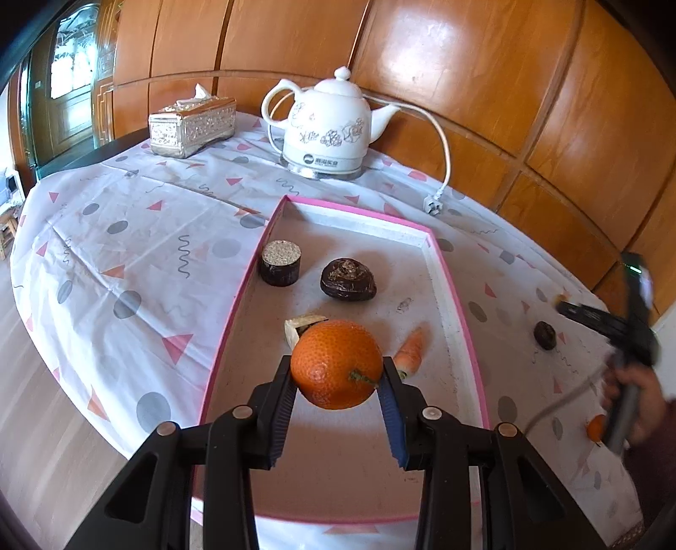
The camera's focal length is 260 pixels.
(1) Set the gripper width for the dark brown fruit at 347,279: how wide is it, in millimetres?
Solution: 48 millimetres
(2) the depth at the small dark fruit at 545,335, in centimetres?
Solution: 27 centimetres
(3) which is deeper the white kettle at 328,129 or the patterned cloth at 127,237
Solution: The white kettle
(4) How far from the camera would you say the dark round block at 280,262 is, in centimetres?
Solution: 21 centimetres
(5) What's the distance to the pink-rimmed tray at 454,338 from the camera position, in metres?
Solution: 0.22 metres
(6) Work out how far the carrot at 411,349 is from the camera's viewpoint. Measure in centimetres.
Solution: 19 centimetres
